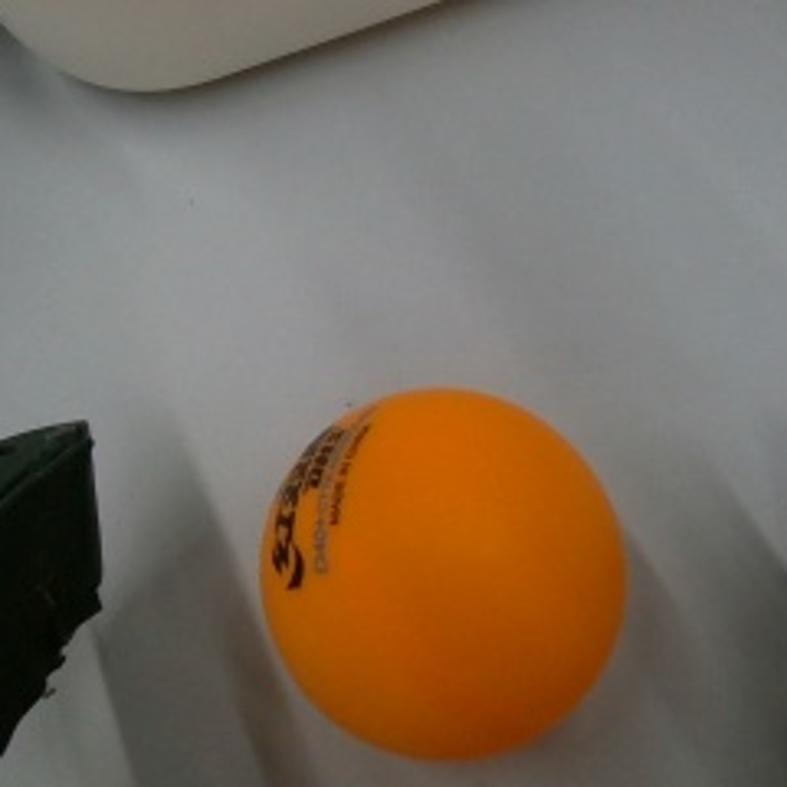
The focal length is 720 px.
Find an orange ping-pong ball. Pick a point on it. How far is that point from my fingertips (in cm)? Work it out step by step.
Where the fingertips would meet: pixel (429, 434), depth ≈ 11.2 cm
Orange ping-pong ball: pixel (441, 575), depth ≈ 6.5 cm
Ahead = object depth - fingertip depth = 6.5 - 11.2 = -4.7 cm
Right of the fingertips ≈ -0.3 cm
Down from the fingertips ≈ 1.0 cm
Total distance = sqrt(ahead^2 + right^2 + down^2) = sqrt((-4.7)^2 + (-0.3)^2 + 1.0^2) = 4.8 cm
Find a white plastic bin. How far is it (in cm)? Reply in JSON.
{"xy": [172, 34], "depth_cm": 12.6}
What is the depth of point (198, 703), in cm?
9.5
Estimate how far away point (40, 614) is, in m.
0.065
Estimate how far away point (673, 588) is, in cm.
9.9
